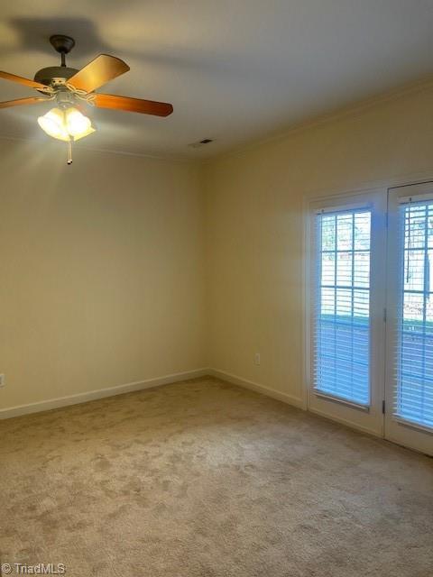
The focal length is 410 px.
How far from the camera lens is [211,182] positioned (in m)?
5.11

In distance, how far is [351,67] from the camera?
2635 millimetres

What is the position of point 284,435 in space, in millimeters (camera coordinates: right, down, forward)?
(571, 1229, 3473)

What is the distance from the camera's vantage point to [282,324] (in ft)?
13.8

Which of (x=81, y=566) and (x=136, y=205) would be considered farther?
(x=136, y=205)

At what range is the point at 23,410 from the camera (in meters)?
4.05

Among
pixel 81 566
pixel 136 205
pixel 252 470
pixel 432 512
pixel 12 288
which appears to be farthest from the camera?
pixel 136 205

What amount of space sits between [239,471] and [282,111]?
2.83 m

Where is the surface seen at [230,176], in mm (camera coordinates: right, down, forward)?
(162, -1300, 4797)

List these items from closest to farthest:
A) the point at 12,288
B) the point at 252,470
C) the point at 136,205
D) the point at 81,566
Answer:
the point at 81,566 → the point at 252,470 → the point at 12,288 → the point at 136,205

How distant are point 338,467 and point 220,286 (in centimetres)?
263

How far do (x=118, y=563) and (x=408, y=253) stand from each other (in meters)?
2.70

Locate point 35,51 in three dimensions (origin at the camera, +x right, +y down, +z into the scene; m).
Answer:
(-1.04, -1.36, 2.37)

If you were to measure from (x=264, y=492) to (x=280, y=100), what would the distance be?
2.81 meters

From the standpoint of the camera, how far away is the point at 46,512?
2471mm

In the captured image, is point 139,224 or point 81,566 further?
point 139,224

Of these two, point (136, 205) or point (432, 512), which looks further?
point (136, 205)

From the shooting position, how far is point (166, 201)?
16.1 ft

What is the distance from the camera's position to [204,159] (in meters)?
5.02

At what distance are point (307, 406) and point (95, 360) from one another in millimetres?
2263

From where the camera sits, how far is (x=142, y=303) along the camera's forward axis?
4.78 m

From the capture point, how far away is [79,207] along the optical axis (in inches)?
170

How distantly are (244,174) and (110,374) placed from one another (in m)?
2.67
